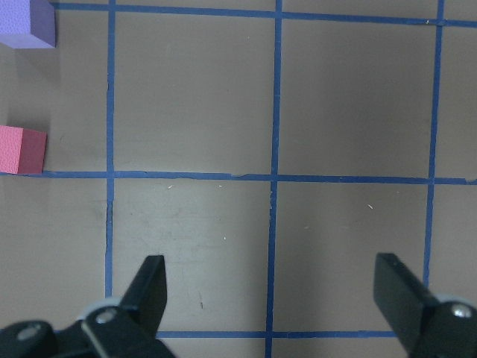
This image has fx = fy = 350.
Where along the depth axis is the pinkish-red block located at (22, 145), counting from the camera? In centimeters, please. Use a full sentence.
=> The z-distance from the camera to the pinkish-red block located at (22, 145) is 44.7 cm.
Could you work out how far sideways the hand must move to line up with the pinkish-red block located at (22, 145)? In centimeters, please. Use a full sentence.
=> Relative to the jaws, the side-to-side position of the pinkish-red block located at (22, 145) is 30.3 cm left.
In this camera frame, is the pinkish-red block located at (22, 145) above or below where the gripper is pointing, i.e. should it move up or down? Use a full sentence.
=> To aim directly at the pinkish-red block located at (22, 145), the end effector must shift, in its own camera frame, up.
